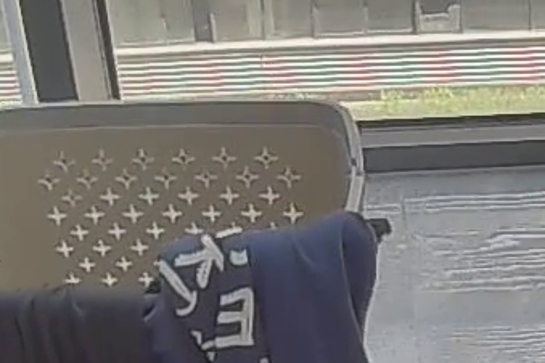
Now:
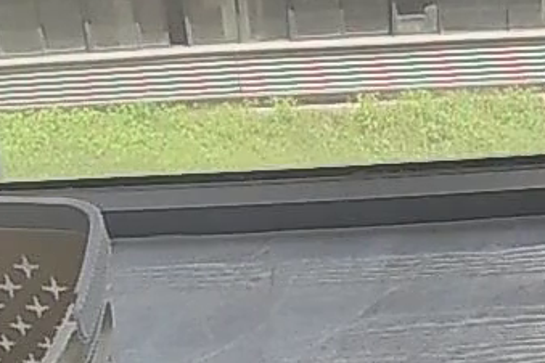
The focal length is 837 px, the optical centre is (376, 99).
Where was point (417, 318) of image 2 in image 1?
[536, 240]
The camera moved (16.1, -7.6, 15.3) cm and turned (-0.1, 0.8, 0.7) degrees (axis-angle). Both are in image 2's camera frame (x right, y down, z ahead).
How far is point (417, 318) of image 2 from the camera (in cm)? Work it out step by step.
Match in image 1: (536, 240)
Lens distortion: small
With the camera's turn undone = (536, 240) rotated by (0.1, -0.8, -0.7) degrees = (526, 236)
Parallax in x = 526 - 417 = 109 px
Pixels from centre = 526 - 376 = 150 px
Depth = (focal length * move right - pixels from centre * move ahead) / parallax = (837 * 16.1 - 150 * 15.3) / 109 = (13475.7 - 2295) / 109 = 11180.7 / 109 = 102.6 cm
